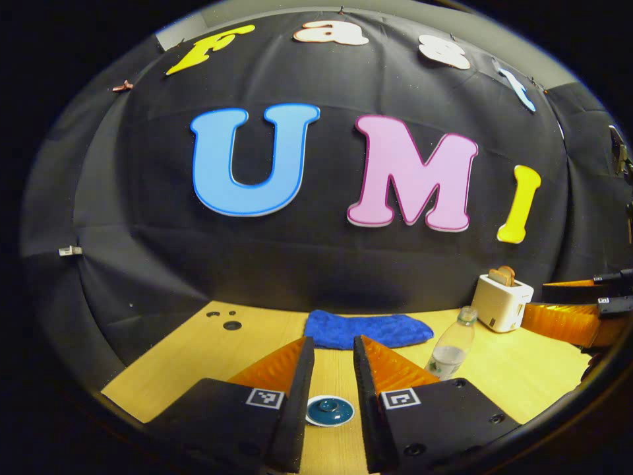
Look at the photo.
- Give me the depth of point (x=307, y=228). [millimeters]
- 492 mm
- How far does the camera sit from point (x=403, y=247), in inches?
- 19.5 in
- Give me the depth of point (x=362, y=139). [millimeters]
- 423 mm
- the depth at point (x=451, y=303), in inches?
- 22.1 in
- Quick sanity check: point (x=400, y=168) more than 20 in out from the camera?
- no
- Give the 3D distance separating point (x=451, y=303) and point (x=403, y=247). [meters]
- 0.325 m
